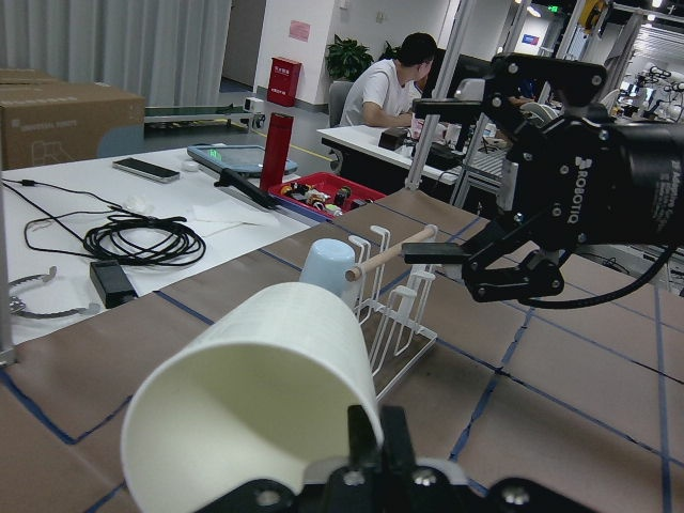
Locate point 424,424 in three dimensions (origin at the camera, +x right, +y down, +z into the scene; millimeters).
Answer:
(100, 208, 619)

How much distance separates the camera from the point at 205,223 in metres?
1.150

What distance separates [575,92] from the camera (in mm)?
281

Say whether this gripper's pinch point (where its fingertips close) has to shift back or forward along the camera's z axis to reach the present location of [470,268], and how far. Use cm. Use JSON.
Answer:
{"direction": "forward", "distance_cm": 15.5}

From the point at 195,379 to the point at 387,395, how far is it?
50.5 centimetres

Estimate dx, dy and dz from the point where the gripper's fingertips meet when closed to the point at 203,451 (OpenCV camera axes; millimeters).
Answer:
(-61, 9, 11)

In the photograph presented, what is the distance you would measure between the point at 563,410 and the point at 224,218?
837mm

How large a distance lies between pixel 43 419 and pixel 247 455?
1.385 feet

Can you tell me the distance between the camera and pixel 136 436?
0.487ft

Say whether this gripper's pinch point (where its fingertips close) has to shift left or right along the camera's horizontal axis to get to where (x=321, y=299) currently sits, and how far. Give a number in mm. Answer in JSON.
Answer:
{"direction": "left", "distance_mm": 22}

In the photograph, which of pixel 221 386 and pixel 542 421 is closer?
pixel 221 386

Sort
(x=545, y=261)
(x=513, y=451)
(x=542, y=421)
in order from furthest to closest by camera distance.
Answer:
(x=542, y=421) > (x=513, y=451) > (x=545, y=261)

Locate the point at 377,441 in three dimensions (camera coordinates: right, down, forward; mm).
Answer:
(9, 50, 135)

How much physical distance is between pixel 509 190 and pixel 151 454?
239 mm

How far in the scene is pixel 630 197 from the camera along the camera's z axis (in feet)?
0.917

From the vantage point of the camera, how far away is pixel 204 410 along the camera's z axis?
18.0cm

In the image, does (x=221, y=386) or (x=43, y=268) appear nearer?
(x=221, y=386)

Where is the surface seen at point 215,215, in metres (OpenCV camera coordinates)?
(-0.313, -0.104, 1.198)

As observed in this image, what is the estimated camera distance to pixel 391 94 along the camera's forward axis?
2727mm

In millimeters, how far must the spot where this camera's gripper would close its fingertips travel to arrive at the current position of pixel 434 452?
464

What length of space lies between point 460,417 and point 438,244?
39.2cm

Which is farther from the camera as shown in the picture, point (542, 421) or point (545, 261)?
point (542, 421)

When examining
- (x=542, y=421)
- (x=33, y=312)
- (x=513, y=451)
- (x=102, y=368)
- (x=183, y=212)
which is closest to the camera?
(x=102, y=368)

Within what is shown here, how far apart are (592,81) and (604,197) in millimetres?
66

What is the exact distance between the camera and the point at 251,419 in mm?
194

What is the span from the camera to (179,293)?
74.3 cm

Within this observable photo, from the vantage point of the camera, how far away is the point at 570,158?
287 millimetres
